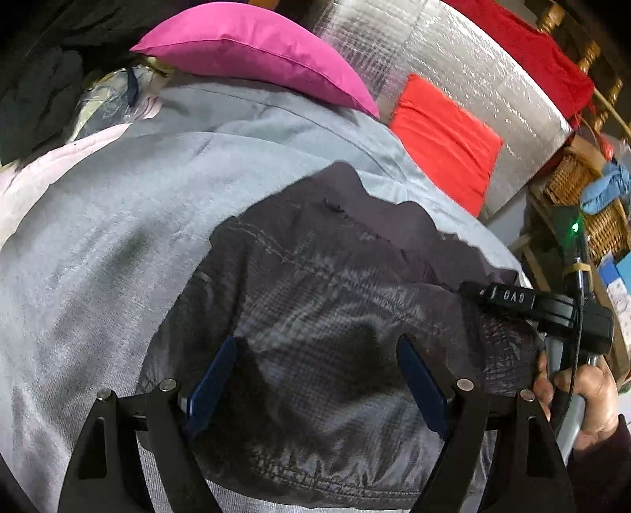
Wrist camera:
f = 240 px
Which sits further from the lens, the spot at (325, 95) or the spot at (421, 120)? Answer: The spot at (421, 120) is the farther one.
What distance separates the spot at (382, 172) from the camera? Answer: Close to 411 millimeters.
I'm checking: the spot at (163, 283) further than 280 millimeters from the camera? Reply YES or NO. Answer: NO
What's the distance between the spot at (421, 120) and the spot at (470, 145)? Answer: It comes to 184 millimeters.
What is the depth value of the spot at (470, 145)? Answer: Approximately 575 millimeters.
depth of the spot at (466, 151) Answer: 577 millimeters from the camera.
what's the real distance the spot at (434, 175) to the spot at (466, 151) Answer: That's roughly 185 millimeters.
